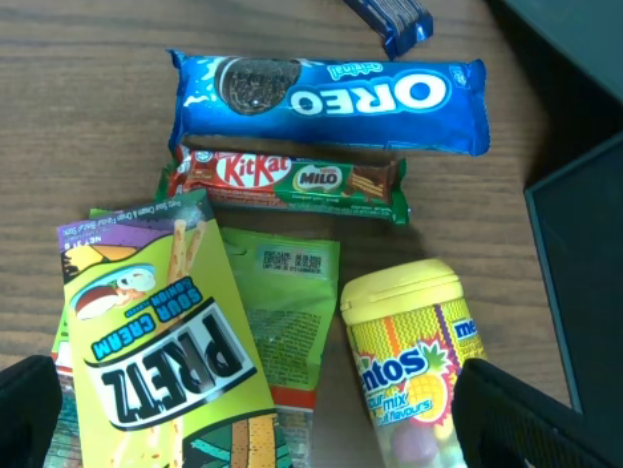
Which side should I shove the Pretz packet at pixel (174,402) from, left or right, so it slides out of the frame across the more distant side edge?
left
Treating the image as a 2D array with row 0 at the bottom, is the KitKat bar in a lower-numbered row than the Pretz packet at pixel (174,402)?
no
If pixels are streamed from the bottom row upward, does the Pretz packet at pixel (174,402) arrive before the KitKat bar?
yes
